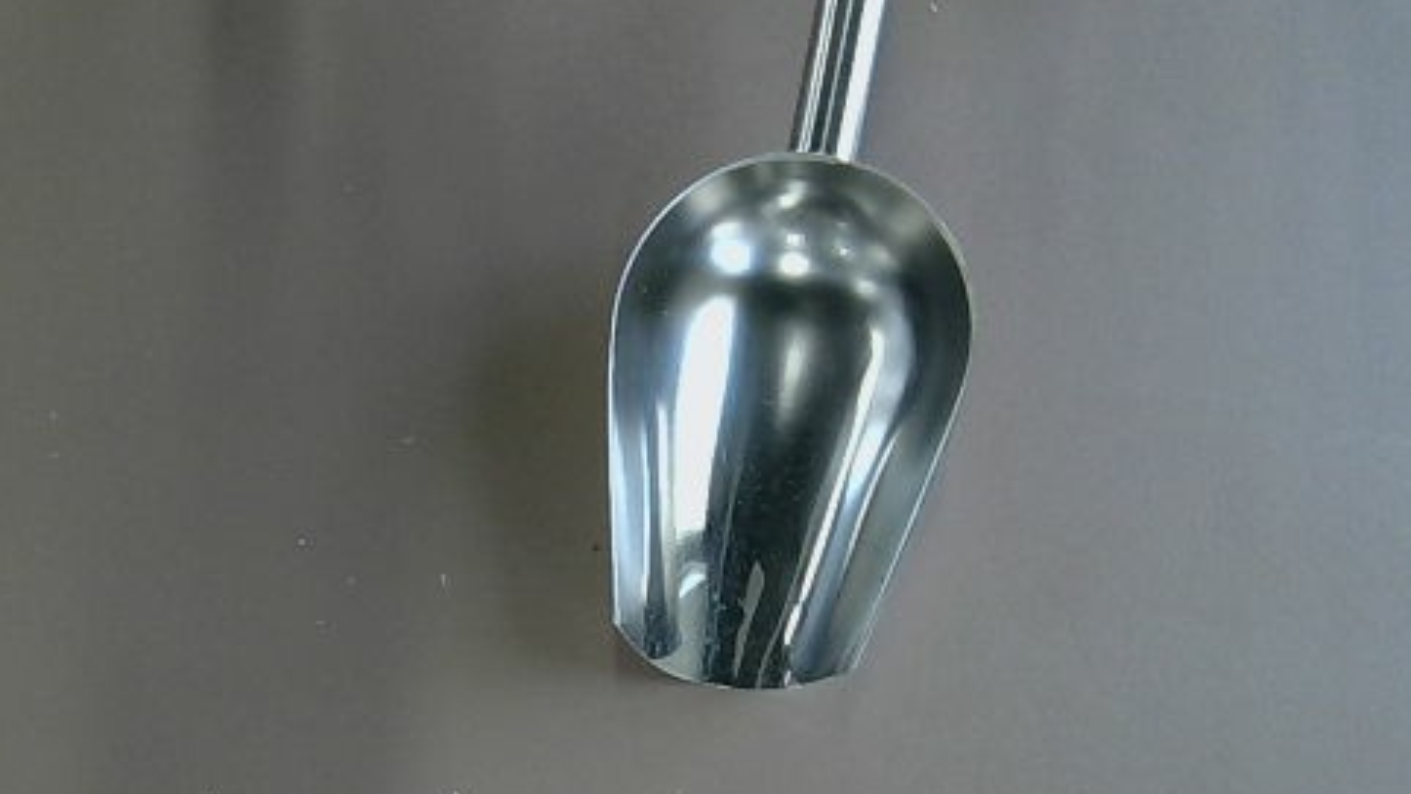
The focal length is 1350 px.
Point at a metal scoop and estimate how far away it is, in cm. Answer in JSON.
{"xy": [788, 326], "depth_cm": 37.4}
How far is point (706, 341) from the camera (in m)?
0.37
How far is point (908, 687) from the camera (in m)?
0.40
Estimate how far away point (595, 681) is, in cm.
39.6
